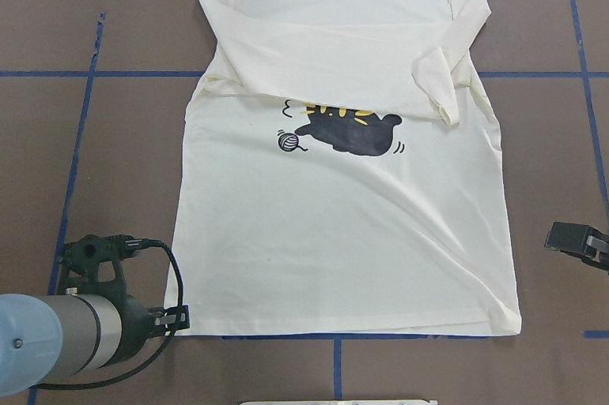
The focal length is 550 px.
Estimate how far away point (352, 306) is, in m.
0.768
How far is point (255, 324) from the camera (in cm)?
75.6
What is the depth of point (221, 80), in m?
0.881
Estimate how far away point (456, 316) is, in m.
0.763
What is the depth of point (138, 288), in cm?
77.8
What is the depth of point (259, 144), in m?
0.851
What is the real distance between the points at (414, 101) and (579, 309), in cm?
38.2
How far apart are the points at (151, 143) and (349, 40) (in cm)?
35.4
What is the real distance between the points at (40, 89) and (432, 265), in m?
0.676
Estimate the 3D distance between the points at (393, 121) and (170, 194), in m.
0.356
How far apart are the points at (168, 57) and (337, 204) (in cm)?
37.3
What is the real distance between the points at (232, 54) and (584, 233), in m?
0.582
